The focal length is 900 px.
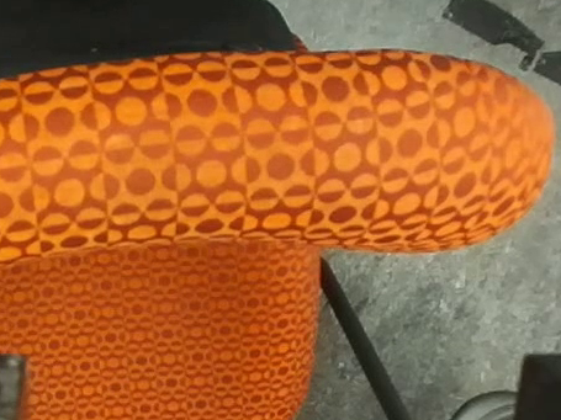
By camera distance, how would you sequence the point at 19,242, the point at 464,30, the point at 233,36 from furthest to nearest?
1. the point at 464,30
2. the point at 233,36
3. the point at 19,242

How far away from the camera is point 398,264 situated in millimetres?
1525

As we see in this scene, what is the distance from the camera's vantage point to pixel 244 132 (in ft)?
1.246

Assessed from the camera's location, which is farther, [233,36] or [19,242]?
[233,36]

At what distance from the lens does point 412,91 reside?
411 millimetres

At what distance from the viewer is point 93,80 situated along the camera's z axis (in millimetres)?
374

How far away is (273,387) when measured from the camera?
0.872 meters

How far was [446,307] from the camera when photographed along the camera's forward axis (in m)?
1.582

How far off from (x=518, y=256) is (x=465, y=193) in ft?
3.908

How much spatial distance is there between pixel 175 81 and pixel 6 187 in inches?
3.26

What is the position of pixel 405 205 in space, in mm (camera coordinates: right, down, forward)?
(53, -2, 421)

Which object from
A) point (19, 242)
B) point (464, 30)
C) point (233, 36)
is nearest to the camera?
point (19, 242)

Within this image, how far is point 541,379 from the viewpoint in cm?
15.9

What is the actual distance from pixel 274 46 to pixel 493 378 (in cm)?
111.8

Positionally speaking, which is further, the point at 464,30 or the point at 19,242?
the point at 464,30

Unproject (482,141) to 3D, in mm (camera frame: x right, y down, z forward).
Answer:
(87, -30, 432)

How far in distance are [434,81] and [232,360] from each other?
0.480m

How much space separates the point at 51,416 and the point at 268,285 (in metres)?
0.234

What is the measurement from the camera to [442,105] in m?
0.417

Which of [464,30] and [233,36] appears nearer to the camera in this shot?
[233,36]

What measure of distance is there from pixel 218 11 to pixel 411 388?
1.054 m

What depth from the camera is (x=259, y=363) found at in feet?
2.803

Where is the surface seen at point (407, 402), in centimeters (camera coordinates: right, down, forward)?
(21.3, 33.4, 162.4)
